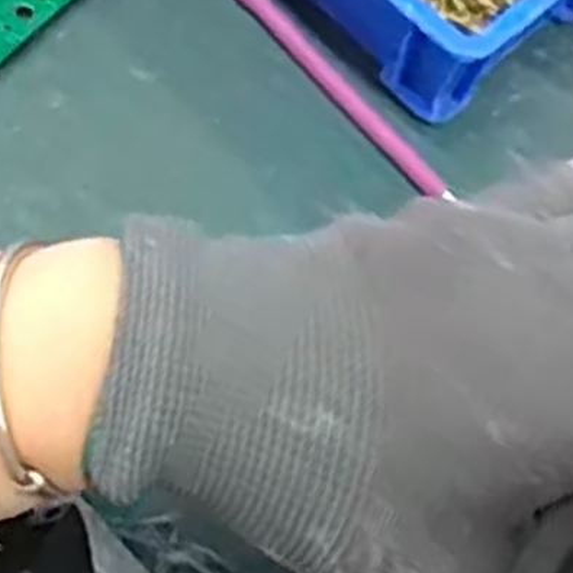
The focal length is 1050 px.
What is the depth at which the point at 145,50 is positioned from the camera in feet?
1.293

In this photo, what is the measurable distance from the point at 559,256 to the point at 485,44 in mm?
117

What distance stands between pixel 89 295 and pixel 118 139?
15.0cm

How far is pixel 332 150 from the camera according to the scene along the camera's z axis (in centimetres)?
39.0

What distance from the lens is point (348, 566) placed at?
23.2 cm

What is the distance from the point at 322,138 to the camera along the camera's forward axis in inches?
15.35

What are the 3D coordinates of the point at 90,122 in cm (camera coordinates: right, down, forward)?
(-7.4, -6.2, 38.8)

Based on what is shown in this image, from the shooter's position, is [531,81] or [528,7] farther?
[531,81]

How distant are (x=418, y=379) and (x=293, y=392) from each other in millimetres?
26

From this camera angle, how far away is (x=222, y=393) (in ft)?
0.735

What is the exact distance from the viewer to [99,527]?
0.333 meters

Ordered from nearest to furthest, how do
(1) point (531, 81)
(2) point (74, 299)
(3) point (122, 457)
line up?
(3) point (122, 457)
(2) point (74, 299)
(1) point (531, 81)

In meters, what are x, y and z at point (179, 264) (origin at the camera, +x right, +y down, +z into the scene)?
(-0.024, -0.005, 0.233)

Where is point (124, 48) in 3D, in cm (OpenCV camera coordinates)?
(-6.2, -9.1, 39.4)

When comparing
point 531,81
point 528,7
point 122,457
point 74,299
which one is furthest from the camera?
point 531,81

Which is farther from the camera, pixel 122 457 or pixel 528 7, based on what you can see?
pixel 528 7

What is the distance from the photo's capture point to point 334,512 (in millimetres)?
229

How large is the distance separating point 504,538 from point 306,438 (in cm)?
4.6

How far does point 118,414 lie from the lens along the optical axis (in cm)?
22.0

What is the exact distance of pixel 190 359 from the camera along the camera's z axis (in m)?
0.223

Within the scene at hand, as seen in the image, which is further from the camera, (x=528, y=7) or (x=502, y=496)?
(x=528, y=7)

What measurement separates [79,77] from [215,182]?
6.7cm

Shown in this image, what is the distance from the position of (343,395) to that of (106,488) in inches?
2.10
